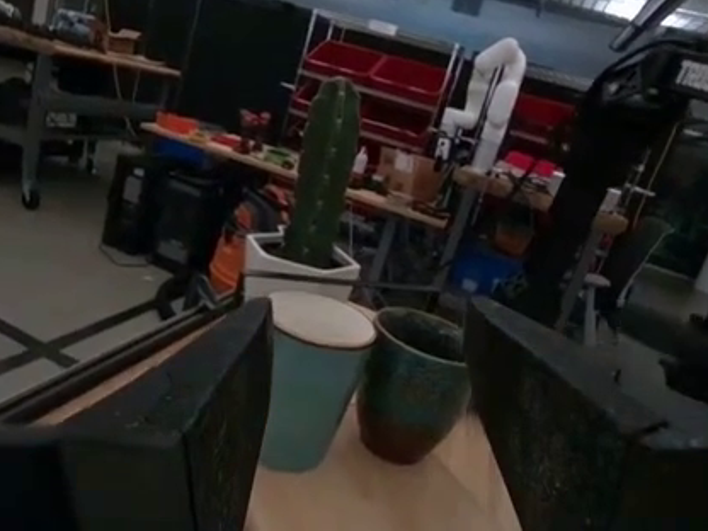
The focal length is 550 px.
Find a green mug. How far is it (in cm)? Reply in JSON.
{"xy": [324, 337], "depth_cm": 39.6}
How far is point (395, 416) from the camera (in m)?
0.455
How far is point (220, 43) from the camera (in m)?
3.896
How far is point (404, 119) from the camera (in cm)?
351.4
